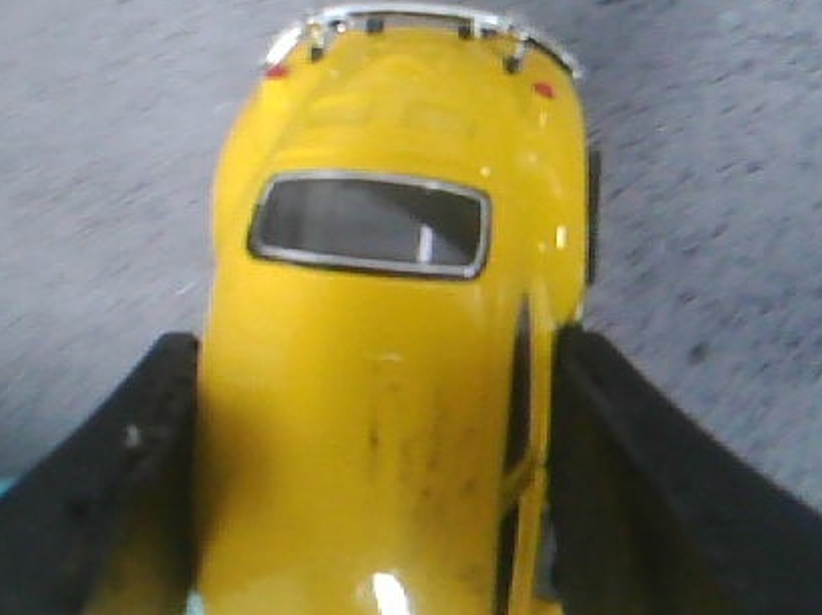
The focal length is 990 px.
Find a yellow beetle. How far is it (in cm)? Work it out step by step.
Position in the image: (402, 193)
Edge pixels: (204, 340), (550, 368)
Size in pixels = √((550 − 204)² + (368 − 340)²) = 347 px
Actual size ≈ 3.6 cm
Distance = focal length × actual size ÷ size in pixels = 990 × 3.6 ÷ 347 = 10.3 cm
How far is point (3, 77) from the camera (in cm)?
32.7
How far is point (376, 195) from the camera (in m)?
0.098
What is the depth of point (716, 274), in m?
0.239
